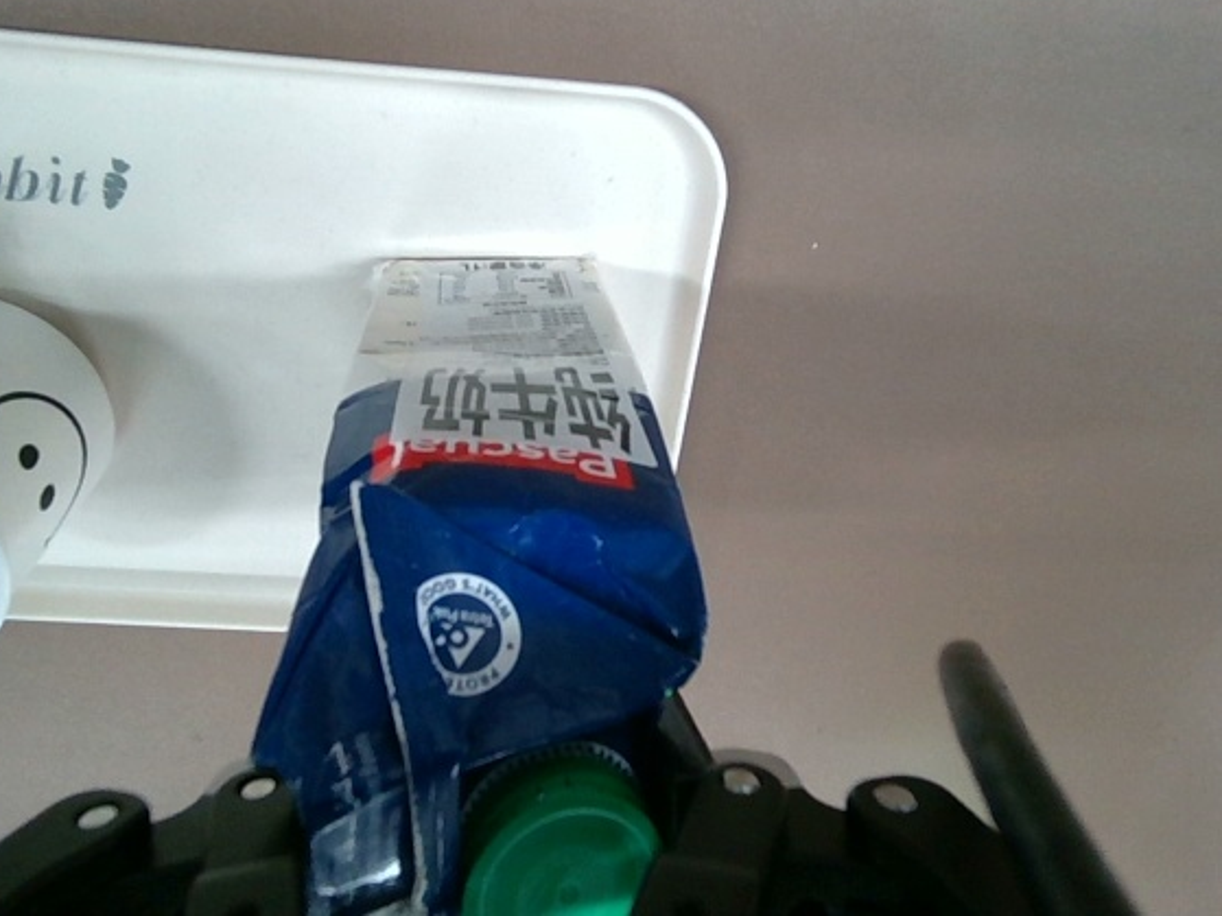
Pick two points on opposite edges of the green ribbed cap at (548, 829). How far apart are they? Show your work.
Physical size ~ 2.5 cm
Edges: (466, 829), (656, 829)
Size in pixels = 656 - 466 = 190 px
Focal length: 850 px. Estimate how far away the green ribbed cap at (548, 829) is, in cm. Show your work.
Depth = focal length * physical size / size in pixels = 850 * 2.5 / 190 = 11.2 cm
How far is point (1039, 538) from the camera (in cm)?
35.9
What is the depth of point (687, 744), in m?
0.125
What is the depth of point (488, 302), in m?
0.234
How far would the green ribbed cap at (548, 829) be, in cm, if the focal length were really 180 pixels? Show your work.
Depth = focal length * physical size / size in pixels = 180 * 2.5 / 190 = 2.4 cm
